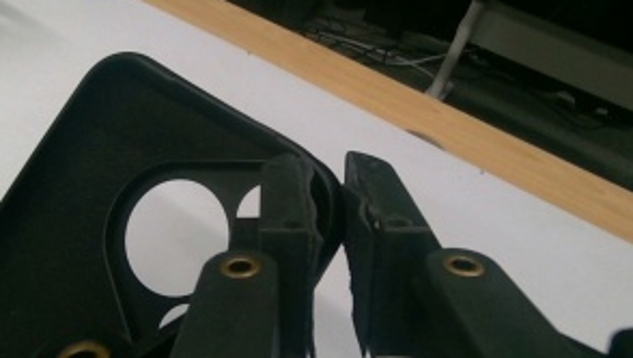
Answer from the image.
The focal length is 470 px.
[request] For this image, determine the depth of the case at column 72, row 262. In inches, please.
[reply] Approx. 4.0in.
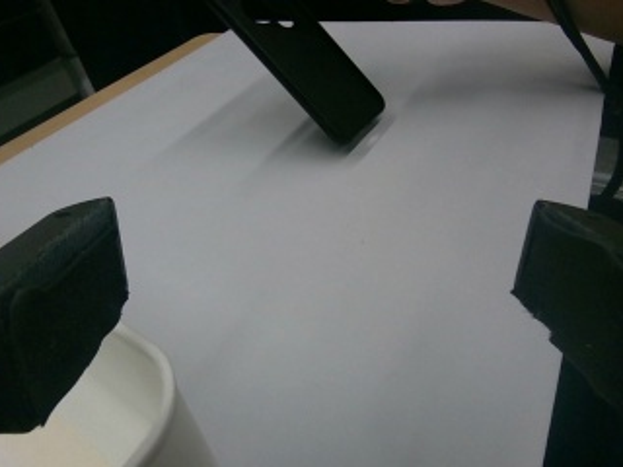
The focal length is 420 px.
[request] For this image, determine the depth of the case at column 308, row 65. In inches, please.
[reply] Approx. 13.8in.
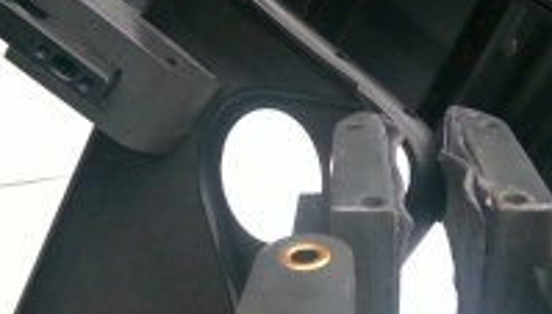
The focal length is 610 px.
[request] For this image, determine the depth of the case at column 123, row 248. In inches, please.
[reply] Approx. 5.9in.
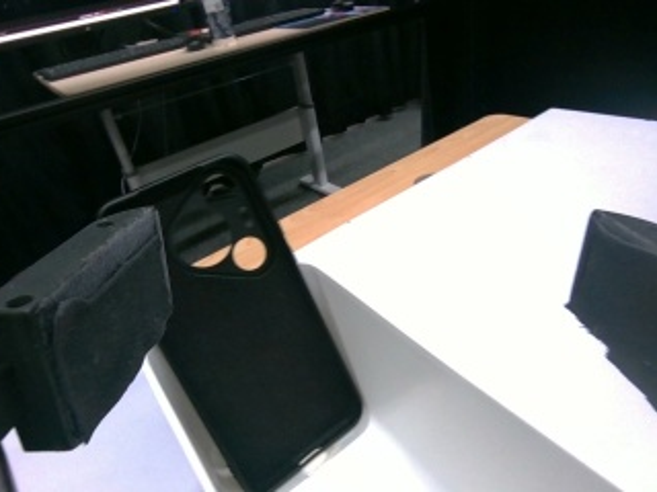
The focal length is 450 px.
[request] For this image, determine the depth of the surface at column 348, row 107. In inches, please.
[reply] Approx. 97.7in.
